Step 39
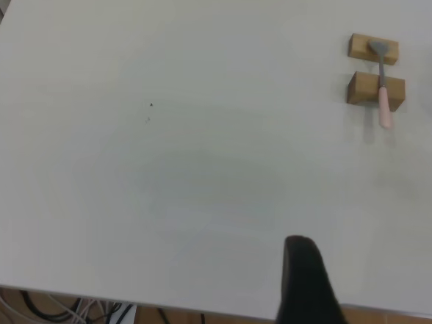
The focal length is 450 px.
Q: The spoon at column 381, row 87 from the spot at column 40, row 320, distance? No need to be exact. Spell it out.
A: One thousand eighty millimetres
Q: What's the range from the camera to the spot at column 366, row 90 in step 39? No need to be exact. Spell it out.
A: Five hundred twenty-eight millimetres
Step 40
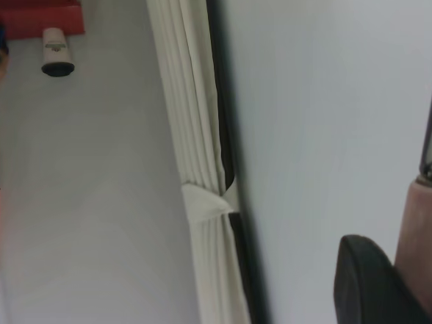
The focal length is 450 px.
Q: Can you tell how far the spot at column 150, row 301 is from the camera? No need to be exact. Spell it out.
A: One thousand three hundred twenty-five millimetres
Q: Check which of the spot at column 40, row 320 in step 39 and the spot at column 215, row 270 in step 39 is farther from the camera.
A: The spot at column 40, row 320 in step 39
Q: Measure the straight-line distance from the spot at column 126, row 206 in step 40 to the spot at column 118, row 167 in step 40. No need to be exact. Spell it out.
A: One hundred fifteen millimetres
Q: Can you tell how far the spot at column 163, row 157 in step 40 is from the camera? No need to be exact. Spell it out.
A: One thousand three hundred thirty millimetres
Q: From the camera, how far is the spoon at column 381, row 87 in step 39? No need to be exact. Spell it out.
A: Five hundred twenty-six millimetres
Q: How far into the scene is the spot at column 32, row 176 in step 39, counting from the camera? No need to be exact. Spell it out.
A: Four hundred seventy-eight millimetres
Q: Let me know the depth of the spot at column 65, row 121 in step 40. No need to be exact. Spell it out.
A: One thousand two hundred sixty-eight millimetres
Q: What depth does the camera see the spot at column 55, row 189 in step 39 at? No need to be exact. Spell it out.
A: Four hundred seventy-three millimetres
